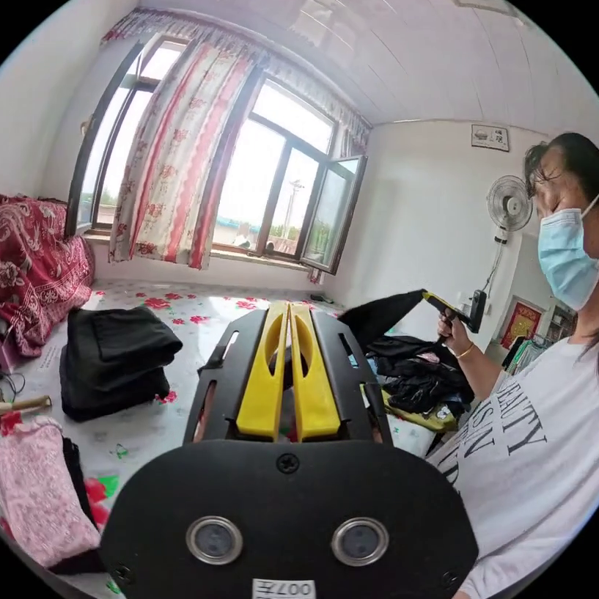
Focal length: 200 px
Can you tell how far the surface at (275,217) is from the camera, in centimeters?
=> Looks like 258.9 centimeters.
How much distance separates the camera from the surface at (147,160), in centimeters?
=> Around 114.2 centimeters.
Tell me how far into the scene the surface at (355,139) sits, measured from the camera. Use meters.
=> Depth: 2.372 meters.
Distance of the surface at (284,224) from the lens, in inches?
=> I'd estimate 107.3 inches.
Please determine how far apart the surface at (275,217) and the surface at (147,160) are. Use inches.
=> That's roughly 67.0 inches.
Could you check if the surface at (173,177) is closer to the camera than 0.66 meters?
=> No.
